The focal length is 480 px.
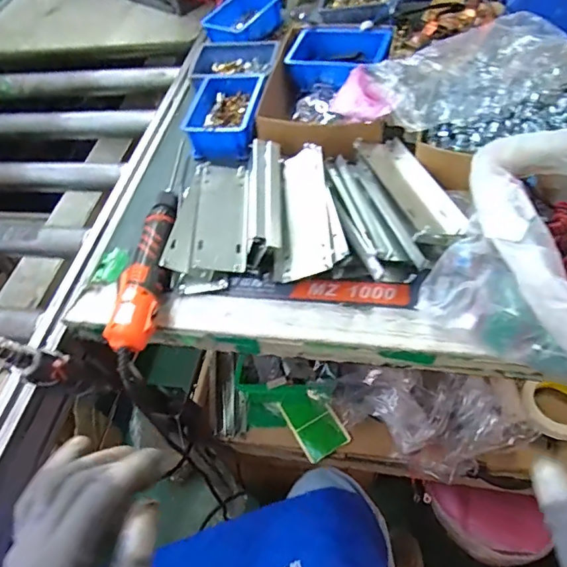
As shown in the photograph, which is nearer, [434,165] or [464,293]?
[464,293]

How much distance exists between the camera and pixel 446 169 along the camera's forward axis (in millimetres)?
595

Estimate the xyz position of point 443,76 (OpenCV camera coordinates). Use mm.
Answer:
(215, -278, 648)

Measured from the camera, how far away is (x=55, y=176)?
0.818 m

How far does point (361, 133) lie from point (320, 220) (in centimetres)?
15.5

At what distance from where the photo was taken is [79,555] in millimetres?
264

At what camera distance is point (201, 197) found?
2.075ft

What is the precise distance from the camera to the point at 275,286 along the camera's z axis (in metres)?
0.565

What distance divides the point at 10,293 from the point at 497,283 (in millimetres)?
886

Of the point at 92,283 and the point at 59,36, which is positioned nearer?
the point at 92,283

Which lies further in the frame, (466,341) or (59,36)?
(59,36)

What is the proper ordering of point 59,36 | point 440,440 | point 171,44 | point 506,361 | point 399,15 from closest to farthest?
1. point 506,361
2. point 440,440
3. point 399,15
4. point 171,44
5. point 59,36

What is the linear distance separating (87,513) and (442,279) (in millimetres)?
394

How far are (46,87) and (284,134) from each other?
0.739 m

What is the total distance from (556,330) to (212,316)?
0.343 meters

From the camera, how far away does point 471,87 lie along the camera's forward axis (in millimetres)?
638

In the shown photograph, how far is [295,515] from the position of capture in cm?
62.7

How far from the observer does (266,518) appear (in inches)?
25.19

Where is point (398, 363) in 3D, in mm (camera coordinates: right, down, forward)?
(124, 86, 521)

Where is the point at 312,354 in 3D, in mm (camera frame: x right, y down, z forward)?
(33, 79, 533)

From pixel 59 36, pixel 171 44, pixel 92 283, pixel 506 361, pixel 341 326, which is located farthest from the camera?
pixel 59 36

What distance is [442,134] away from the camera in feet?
2.016

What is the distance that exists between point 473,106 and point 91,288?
533 mm
